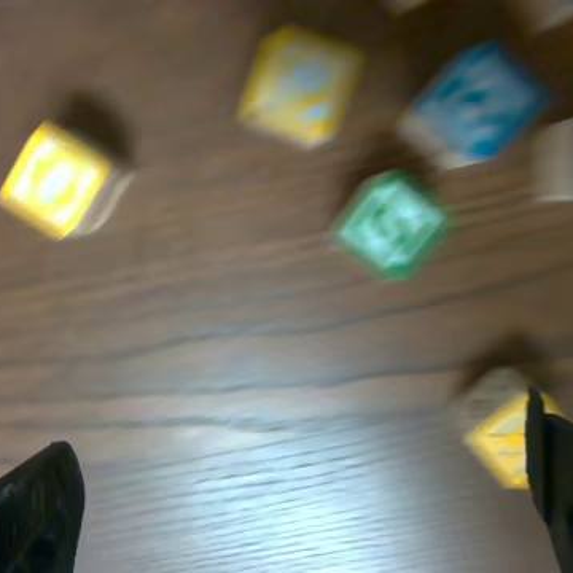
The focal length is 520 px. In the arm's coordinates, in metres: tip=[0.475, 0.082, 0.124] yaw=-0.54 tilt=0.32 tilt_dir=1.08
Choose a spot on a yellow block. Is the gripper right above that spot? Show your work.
Yellow block: pixel (59, 174)
Spot straight below the gripper: (296, 329)
Gap right in the picture ≈ -0.086 m
Gap up in the picture ≈ 0.064 m
Picture right, in the arm's axes = (cos(yaw), sin(yaw)) = (cos(-0.54), sin(-0.54)) = (0.858, -0.514)
Picture up, in the arm's axes = (-sin(yaw), cos(yaw)) = (0.514, 0.858)
Move = gap right × picture right + gap up × picture up = -0.086 × (0.858, -0.514) + 0.064 × (0.514, 0.858) = (-0.041, 0.099) m
Target = tip + move = (0.475, 0.082) + (-0.041, 0.099) = (0.434, 0.181) m
Length of the move = √((-0.041)² + 0.099²) = 0.107 m
Lined up (within 0.02 m)? 0.107 ≥ 0.02, so no
